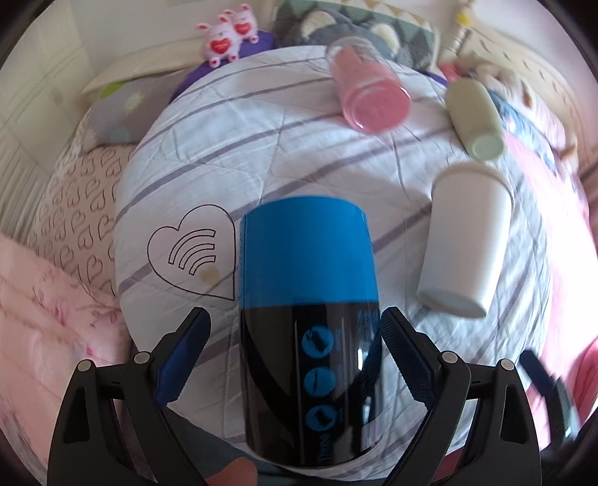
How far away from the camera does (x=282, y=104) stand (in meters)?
0.201

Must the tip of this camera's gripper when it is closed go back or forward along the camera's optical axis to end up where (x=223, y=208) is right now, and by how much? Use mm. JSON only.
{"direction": "forward", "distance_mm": 22}

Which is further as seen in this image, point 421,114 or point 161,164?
point 421,114

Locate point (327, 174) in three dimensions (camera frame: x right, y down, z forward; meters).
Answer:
(0.026, -0.055, 0.171)

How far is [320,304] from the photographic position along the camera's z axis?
0.076m

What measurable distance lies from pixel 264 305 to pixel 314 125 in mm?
177

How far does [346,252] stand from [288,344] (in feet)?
0.130

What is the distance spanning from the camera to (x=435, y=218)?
0.137 m

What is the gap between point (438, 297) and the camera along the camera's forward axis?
0.385 ft

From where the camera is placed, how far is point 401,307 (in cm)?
14.0

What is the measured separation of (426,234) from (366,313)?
11.7 cm

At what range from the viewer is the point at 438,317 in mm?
139

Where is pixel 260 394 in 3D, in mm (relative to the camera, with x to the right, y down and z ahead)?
(-11, 51, 67)

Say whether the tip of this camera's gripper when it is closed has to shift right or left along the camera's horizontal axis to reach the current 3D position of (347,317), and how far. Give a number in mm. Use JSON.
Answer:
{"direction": "right", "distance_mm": 19}

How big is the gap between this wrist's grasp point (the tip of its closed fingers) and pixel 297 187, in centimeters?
8.5

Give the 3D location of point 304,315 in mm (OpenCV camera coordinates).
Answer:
(4, 23, 74)

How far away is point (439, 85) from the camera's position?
28.5 centimetres

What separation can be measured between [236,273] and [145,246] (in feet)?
0.235

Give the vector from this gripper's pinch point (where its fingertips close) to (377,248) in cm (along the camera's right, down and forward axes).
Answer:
(5.9, -3.3, 2.3)

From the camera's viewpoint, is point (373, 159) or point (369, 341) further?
point (373, 159)

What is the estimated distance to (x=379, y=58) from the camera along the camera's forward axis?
0.160m

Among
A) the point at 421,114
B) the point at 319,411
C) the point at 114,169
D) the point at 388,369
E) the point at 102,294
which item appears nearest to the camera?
the point at 319,411

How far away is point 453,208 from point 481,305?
0.210 feet

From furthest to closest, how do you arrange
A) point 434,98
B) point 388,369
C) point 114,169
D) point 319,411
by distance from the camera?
point 114,169
point 434,98
point 388,369
point 319,411

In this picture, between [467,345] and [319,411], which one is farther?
[467,345]

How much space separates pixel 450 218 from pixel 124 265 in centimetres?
22.6

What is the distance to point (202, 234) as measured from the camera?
0.473 feet
